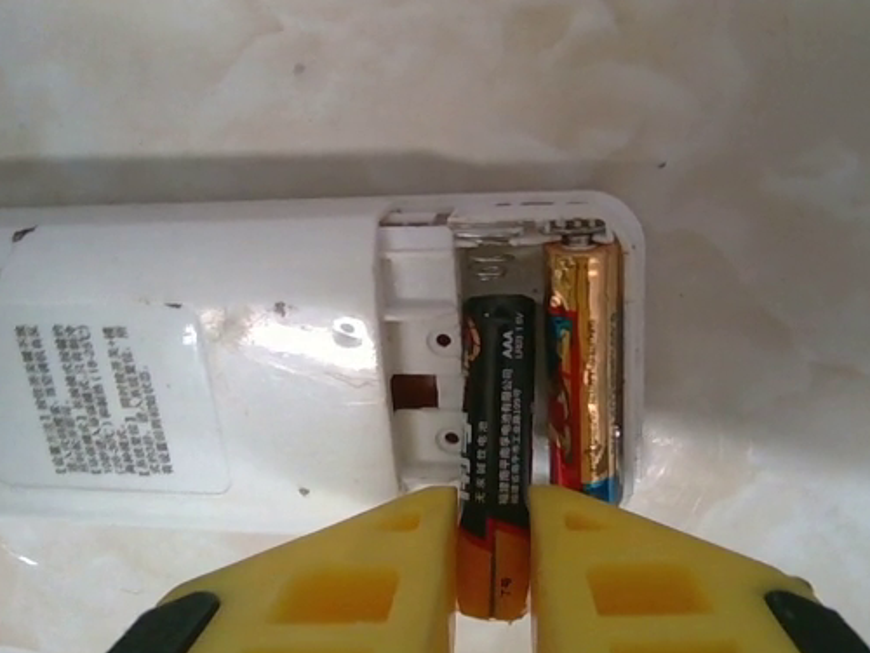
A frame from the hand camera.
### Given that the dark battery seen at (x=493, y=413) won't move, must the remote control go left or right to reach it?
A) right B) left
A

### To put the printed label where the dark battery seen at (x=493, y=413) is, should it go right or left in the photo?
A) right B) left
A

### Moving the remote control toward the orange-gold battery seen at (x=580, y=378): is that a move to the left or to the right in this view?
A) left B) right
B

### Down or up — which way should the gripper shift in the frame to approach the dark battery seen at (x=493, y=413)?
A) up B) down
A

